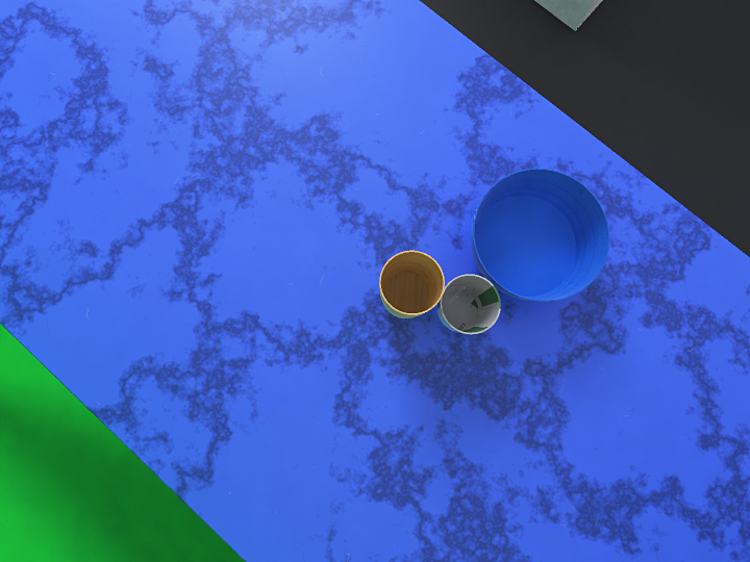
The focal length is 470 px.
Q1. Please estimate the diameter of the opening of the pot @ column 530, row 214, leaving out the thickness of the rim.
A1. 12.6 centimetres.

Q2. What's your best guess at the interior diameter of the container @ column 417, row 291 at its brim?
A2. 5.3 centimetres.

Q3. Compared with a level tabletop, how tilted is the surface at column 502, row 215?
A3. 0 degrees.

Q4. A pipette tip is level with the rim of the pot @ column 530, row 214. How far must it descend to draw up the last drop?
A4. 5.0 centimetres.

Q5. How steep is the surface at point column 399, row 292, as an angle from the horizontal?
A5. 0 degrees.

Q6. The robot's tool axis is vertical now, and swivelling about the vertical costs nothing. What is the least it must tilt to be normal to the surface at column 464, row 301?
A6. 0 degrees.

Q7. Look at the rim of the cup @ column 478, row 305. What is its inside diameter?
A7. 5.2 centimetres.

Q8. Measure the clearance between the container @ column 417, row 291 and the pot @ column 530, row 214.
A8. 4.4 centimetres.

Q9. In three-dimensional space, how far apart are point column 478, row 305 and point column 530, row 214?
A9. 11.3 centimetres.

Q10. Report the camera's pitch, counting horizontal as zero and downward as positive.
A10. 81 degrees.

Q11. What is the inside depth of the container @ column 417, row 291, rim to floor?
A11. 8.6 centimetres.

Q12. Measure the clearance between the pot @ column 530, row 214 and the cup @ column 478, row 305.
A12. 0.6 centimetres.

